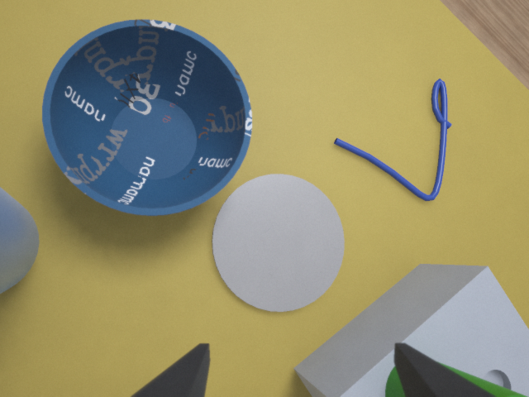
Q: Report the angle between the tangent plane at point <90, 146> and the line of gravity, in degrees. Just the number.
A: 38
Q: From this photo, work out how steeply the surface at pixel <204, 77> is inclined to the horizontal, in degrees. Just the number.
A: 64
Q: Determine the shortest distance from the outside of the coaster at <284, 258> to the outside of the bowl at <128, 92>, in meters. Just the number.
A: 0.024
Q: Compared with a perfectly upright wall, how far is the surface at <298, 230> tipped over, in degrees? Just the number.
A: 90
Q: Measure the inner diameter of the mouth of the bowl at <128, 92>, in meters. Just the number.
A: 0.097
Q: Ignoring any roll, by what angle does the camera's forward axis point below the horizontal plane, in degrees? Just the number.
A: 74
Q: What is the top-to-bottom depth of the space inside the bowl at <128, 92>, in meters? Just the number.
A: 0.045
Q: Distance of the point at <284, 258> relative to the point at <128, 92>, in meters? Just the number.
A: 0.143
